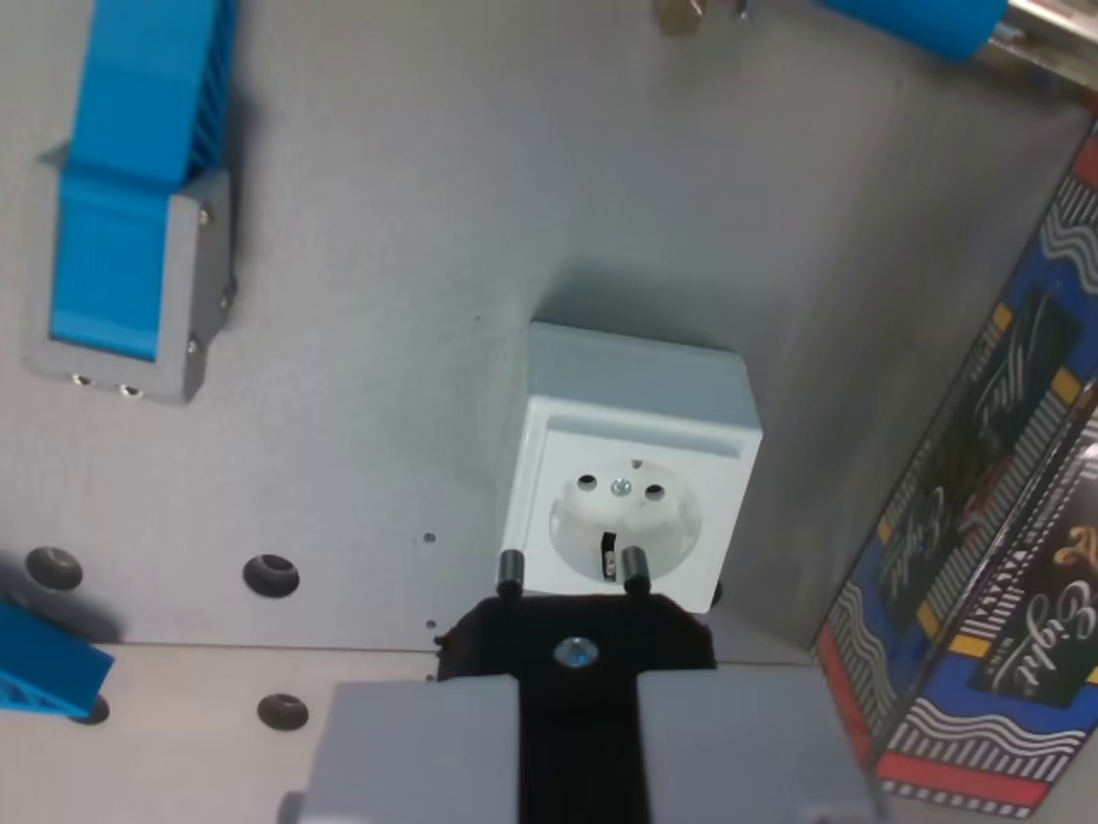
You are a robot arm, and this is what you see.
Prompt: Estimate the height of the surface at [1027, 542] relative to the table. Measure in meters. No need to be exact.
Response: It's 0.06 m up.

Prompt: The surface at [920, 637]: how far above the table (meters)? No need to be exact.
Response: It's 0.05 m up.

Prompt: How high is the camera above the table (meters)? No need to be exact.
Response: The camera is at 0.28 m.

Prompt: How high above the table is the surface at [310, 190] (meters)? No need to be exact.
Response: It's 0.00 m up.

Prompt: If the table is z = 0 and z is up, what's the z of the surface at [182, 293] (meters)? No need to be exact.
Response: It's 0.04 m up.

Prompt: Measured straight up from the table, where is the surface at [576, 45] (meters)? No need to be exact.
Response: It's 0.00 m up.

